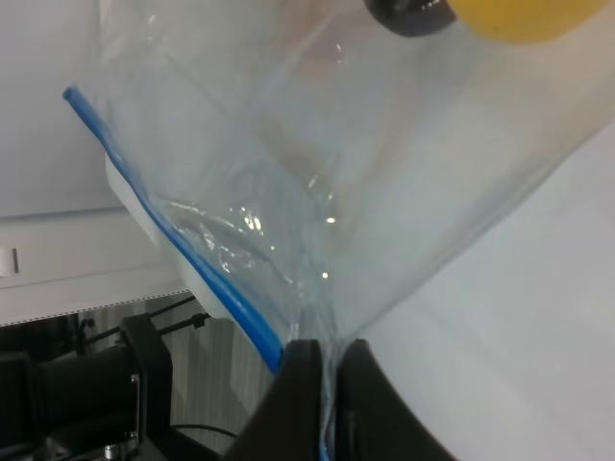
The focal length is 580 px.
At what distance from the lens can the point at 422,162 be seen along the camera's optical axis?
0.296m

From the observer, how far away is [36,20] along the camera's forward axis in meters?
0.799

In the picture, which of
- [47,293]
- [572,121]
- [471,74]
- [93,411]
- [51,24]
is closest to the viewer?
[93,411]

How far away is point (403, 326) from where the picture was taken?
0.319 m

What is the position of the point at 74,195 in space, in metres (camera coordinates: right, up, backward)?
(-0.387, 0.064, -0.977)

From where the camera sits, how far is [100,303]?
1.435m

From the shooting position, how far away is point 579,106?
0.214 metres

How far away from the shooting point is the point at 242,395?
92.08 inches

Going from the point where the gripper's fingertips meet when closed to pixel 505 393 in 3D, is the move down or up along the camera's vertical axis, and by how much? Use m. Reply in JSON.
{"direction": "down", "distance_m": 0.041}

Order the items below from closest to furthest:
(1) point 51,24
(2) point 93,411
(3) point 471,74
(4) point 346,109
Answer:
1. (2) point 93,411
2. (3) point 471,74
3. (4) point 346,109
4. (1) point 51,24

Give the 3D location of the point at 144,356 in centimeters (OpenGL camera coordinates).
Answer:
(-16.8, -12.9, -60.9)

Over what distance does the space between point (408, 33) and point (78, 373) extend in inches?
9.48

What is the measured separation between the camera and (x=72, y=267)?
142.6 centimetres

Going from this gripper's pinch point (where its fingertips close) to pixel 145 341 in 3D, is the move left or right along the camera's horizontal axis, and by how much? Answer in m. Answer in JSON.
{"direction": "left", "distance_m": 0.179}

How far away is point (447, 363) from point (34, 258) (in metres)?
1.340

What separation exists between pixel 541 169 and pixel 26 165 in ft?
2.846

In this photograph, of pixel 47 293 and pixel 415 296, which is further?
pixel 47 293

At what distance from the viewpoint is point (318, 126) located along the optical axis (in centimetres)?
37.0

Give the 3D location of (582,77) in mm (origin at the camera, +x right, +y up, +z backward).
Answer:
(100, 57, -211)

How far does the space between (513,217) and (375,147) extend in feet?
0.342

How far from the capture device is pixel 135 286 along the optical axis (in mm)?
1448

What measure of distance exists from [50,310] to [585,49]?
57.19 inches

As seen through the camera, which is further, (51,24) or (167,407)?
(51,24)

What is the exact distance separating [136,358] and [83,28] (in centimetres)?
49.5

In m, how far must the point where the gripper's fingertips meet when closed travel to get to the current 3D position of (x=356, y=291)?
0.234

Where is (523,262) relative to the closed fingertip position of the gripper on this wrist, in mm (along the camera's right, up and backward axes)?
(87, 19, -124)

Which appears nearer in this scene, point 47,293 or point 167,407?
point 167,407
